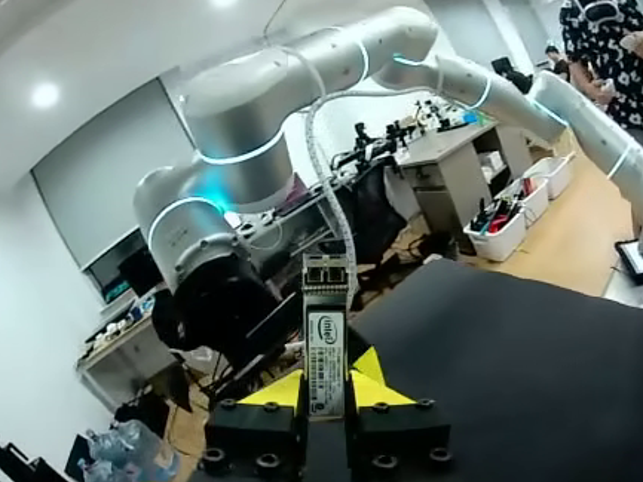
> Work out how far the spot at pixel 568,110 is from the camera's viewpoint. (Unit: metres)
around 0.49m
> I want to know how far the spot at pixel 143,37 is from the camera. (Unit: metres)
around 1.67m
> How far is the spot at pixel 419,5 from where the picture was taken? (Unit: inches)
around 130in
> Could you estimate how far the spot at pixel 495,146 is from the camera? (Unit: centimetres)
around 210cm
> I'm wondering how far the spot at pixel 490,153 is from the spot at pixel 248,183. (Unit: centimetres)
around 234cm
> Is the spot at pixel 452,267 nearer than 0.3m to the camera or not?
no
